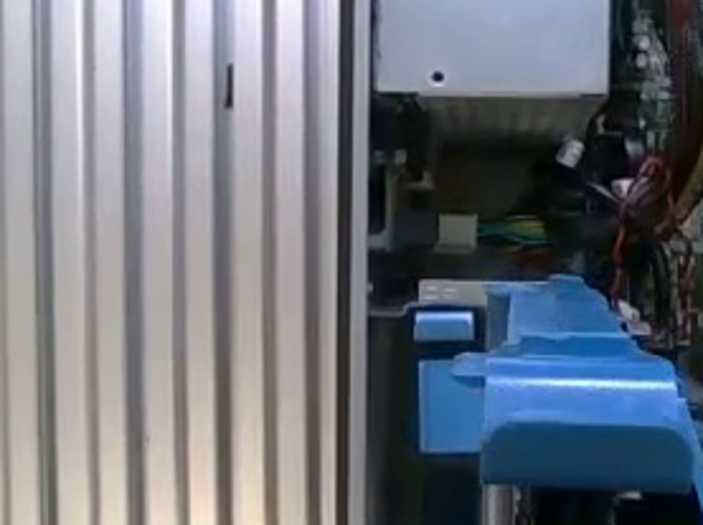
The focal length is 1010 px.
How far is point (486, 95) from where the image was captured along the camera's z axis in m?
0.27

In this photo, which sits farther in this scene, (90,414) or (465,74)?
(90,414)

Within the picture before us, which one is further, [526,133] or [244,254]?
[244,254]

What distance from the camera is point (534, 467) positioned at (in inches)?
3.86

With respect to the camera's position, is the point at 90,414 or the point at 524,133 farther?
the point at 90,414

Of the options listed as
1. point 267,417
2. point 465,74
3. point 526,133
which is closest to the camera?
point 465,74

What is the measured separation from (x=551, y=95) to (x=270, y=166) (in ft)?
0.65

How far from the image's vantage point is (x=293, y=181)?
0.44 meters

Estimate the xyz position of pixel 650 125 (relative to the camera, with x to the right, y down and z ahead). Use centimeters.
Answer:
(12.0, -5.5, 39.4)

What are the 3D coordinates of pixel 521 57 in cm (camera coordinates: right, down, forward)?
(4.5, -5.5, 26.5)

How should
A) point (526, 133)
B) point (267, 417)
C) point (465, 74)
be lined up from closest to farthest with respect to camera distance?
point (465, 74), point (526, 133), point (267, 417)

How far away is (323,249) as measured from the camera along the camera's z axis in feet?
1.44

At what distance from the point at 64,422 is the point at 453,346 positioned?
23.3 centimetres

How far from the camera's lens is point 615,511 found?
0.342 feet

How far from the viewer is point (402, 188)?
30.3cm

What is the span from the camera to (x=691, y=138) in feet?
1.10

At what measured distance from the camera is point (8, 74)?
1.483 feet

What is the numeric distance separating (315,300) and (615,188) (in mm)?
141

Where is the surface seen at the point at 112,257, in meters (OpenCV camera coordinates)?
(-0.101, -0.002, 0.448)

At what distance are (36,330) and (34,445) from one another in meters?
0.05

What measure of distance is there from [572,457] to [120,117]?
37.9 cm

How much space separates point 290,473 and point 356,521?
175 mm

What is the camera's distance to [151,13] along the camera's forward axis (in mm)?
447
